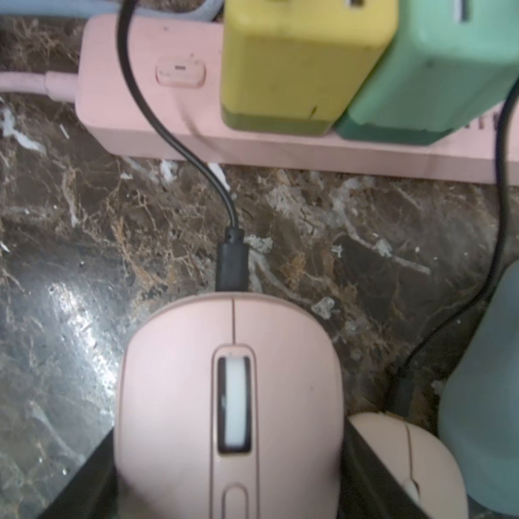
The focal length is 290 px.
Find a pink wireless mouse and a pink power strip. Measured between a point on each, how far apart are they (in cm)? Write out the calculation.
Pink wireless mouse: pixel (230, 411), depth ≈ 6.5 cm
Pink power strip: pixel (173, 49), depth ≈ 11.1 cm
Offset in the image plane ≈ 10.8 cm
Depth offset = 11.1 - 6.5 = 4.6 cm
Distance = sqrt(offset in the image plane^2 + depth offset^2) = sqrt(10.8^2 + 4.6^2) = 11.7 cm
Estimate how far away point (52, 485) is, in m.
0.116
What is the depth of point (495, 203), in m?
0.144
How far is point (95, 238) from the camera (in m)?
0.128
